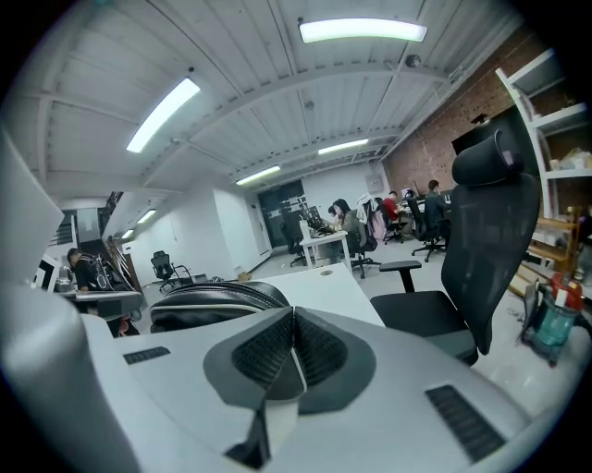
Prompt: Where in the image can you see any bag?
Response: (217, 299)

